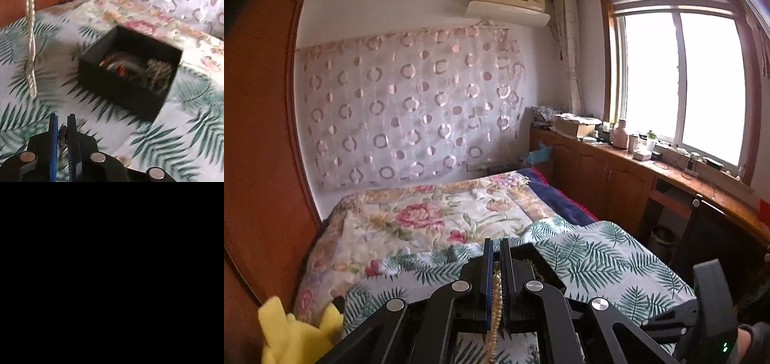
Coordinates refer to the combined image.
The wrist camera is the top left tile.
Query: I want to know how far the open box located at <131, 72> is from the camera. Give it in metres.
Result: 0.297
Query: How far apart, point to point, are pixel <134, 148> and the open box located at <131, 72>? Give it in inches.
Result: 4.8
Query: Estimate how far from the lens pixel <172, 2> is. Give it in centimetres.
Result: 182.0
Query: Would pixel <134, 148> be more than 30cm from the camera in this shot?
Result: No.
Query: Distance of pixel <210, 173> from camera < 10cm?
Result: No.
